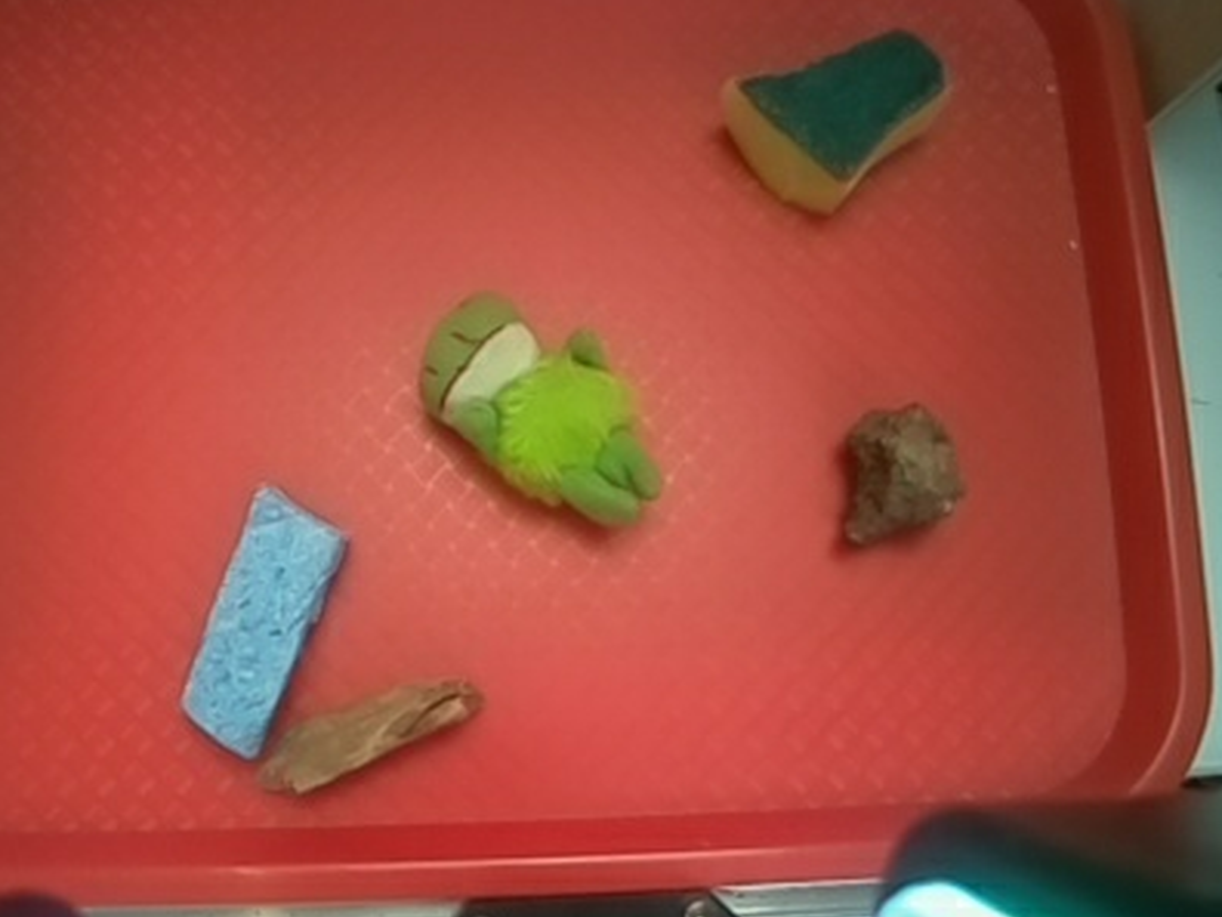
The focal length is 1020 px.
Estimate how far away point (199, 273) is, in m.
0.302
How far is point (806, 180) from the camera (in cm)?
29.0
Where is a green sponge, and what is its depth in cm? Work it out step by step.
Position in the image: (843, 115)
Edge pixels: (753, 174), (908, 31)
Size in the image = √((908 − 753)² + (174 − 31)²) = 211 px
Real size ≈ 5.7 cm
Depth = focal length × real size ÷ size in the image = 1020 × 5.7 ÷ 211 = 27.6 cm
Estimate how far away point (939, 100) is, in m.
0.289
